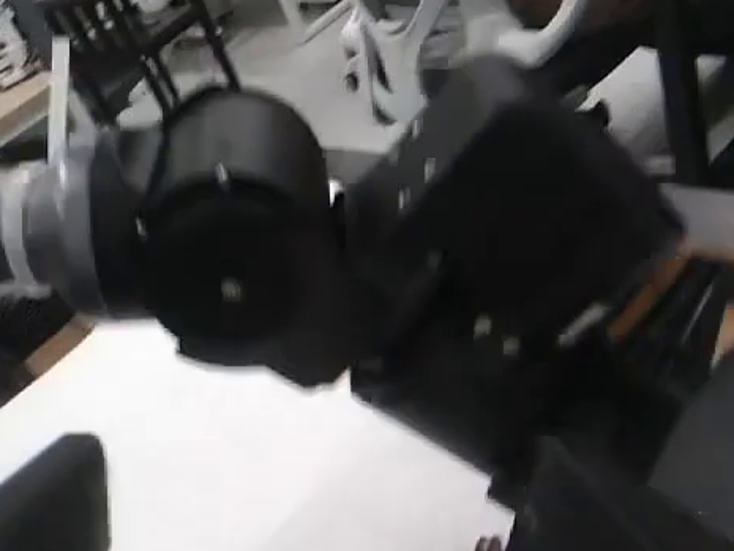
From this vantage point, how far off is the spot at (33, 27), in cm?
242.8
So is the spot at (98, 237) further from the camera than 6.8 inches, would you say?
Yes.
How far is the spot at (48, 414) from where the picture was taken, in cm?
73.3
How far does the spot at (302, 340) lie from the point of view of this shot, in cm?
24.2
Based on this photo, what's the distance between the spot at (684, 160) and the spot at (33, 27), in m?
1.966
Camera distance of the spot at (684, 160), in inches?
60.8
